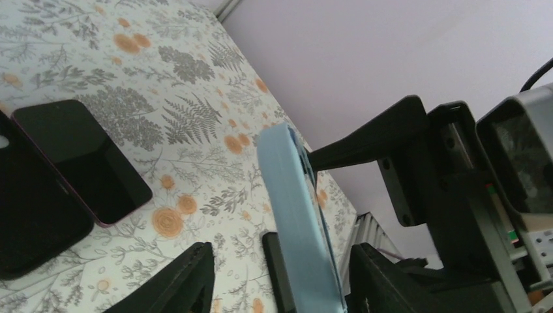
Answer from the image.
the phone seen at <58, 125>, width
Measure in centimeters.
Around 7 cm.
Can u tell how long the phone seen at <58, 125> is
Measure in centimeters.
Around 14 cm.
From the camera's point of view, which is nearer: the phone seen at <58, 125> or the light blue case seen at <315, 285>?
The light blue case.
